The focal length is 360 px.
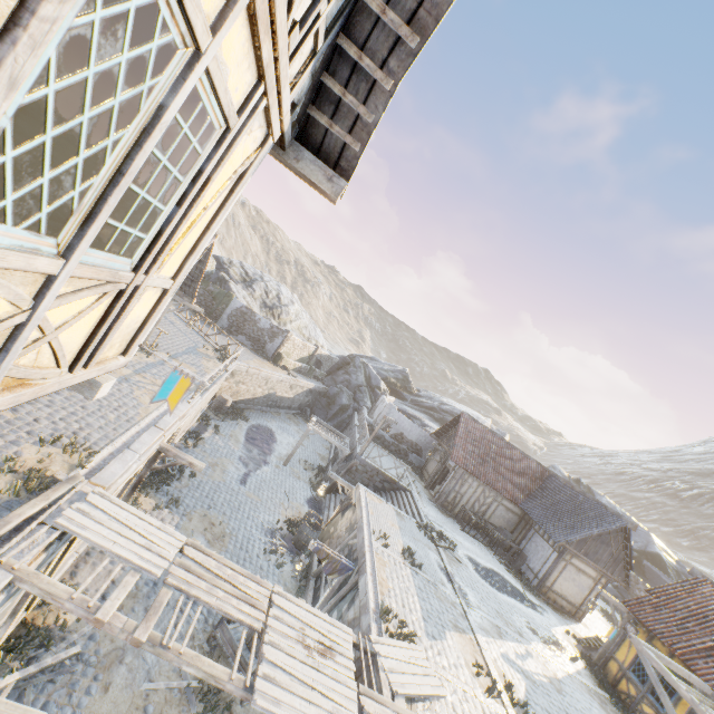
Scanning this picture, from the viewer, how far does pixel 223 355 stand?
23641mm

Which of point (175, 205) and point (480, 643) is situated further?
point (480, 643)

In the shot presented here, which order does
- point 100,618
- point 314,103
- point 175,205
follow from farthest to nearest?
point 100,618 → point 314,103 → point 175,205

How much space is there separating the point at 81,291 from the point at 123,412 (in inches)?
398

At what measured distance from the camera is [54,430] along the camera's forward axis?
831cm

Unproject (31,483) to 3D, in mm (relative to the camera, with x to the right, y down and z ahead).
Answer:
(-6127, 2386, 6727)

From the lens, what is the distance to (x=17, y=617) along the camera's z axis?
22.2ft

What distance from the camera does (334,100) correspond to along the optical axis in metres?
3.91

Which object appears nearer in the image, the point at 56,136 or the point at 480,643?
the point at 56,136

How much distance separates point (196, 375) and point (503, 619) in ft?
54.8

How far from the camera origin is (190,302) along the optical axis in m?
16.0

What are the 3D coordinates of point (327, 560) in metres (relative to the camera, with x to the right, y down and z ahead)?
(-0.92, 6.32, 11.08)

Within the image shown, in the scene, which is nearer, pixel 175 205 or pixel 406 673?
pixel 175 205

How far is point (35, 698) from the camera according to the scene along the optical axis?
6.71 metres

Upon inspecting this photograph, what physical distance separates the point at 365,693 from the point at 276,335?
91.8 feet

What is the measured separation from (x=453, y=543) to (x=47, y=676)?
15754mm

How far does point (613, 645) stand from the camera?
14.9m

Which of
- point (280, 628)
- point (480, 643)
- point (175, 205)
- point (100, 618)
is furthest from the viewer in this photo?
point (480, 643)

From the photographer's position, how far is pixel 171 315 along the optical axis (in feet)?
82.4

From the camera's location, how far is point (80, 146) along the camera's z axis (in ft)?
5.36

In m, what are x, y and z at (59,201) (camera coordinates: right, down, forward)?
(-1.43, -0.75, 1.72)

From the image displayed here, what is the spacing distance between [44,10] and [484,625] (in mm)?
16516

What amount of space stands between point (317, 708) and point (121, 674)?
5.07 metres
